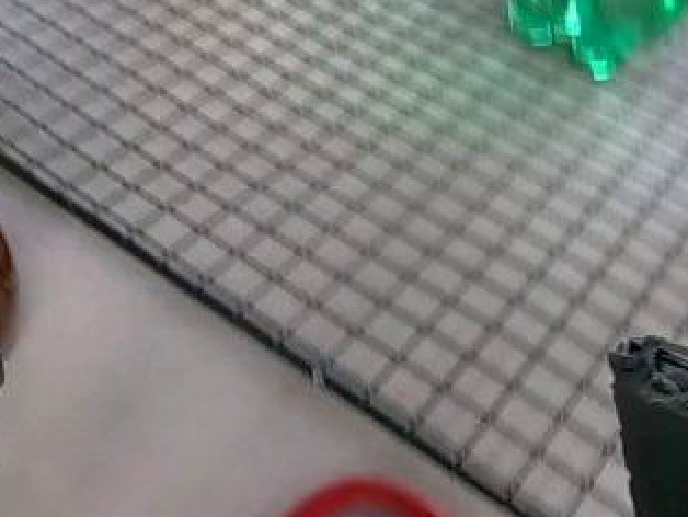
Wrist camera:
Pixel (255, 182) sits 24.5 centimeters from the camera.
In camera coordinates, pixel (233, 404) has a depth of 19.5 centimeters.
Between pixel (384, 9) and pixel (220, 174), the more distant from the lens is pixel (384, 9).
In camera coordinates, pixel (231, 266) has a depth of 22.2 centimeters.
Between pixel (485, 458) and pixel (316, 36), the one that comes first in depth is pixel (485, 458).
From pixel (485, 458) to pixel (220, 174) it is 10.6 centimeters.
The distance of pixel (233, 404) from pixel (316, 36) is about 15.1 centimeters.
